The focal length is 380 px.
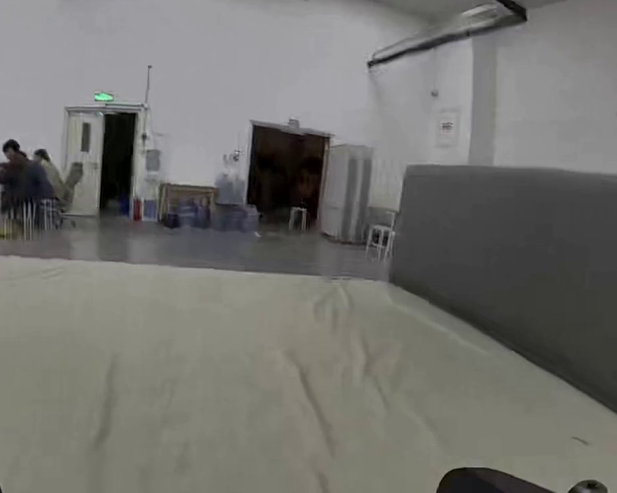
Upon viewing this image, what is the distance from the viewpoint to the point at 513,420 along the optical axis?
0.621 meters

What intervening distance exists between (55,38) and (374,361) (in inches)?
305.27

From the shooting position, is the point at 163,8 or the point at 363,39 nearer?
the point at 163,8

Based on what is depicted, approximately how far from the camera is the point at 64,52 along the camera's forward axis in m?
5.517

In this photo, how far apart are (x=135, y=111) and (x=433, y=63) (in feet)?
22.309

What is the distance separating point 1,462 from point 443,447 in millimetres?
611

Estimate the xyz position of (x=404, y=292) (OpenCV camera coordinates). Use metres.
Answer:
(0.386, 0.174, 1.499)

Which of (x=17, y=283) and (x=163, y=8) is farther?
(x=163, y=8)

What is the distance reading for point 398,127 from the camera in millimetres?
8334

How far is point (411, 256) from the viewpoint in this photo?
60.09 inches

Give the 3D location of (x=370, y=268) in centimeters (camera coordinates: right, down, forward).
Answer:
(86.2, 28.8, 527.4)

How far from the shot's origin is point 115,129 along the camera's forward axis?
6384 millimetres

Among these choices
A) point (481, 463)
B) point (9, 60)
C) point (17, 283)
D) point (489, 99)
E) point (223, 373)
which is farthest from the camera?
point (489, 99)

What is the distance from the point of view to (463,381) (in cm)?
76.7

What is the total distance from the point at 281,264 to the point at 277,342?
3.850 metres

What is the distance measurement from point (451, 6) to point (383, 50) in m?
1.929

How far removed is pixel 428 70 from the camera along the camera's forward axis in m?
8.408

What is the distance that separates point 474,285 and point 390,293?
361 mm

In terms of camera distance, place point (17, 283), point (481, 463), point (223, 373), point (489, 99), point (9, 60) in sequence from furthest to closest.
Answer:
point (489, 99) > point (9, 60) > point (17, 283) > point (223, 373) > point (481, 463)

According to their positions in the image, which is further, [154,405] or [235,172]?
[235,172]

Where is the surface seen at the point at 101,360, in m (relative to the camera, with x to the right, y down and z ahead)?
(-0.365, 0.203, 0.590)

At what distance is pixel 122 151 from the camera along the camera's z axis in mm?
6526

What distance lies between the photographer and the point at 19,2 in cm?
489.7
